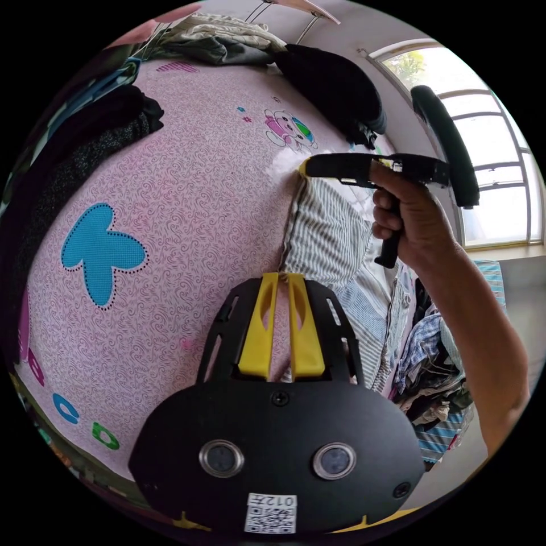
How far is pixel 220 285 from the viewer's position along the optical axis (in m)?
0.172

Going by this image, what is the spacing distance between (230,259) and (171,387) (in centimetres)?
16.4

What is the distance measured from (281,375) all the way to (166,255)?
217 mm

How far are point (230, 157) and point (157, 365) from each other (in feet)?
0.886

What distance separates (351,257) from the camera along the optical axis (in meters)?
0.309

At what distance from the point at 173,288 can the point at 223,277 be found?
5.6cm

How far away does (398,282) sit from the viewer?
0.415 metres

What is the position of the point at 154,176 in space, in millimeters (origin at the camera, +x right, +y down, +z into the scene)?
(-136, -114, 127)

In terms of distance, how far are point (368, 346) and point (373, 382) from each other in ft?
0.688

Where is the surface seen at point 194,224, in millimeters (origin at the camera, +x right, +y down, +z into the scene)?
(-87, -57, 156)

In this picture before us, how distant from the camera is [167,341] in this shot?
0.136 m

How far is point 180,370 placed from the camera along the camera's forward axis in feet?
0.455

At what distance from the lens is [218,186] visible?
17.0 cm

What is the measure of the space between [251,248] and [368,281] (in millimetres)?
281

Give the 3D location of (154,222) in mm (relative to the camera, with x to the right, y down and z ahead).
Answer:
(-124, -57, 132)

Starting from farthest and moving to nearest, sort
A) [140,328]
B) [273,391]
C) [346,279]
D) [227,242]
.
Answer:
1. [346,279]
2. [227,242]
3. [140,328]
4. [273,391]

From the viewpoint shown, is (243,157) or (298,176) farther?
(298,176)

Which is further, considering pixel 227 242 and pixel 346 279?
pixel 346 279

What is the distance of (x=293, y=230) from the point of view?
229 mm

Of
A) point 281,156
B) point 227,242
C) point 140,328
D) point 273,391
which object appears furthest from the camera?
point 281,156

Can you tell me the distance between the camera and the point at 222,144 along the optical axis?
6.72 inches

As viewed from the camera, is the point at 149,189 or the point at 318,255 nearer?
the point at 149,189

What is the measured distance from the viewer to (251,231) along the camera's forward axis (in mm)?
195
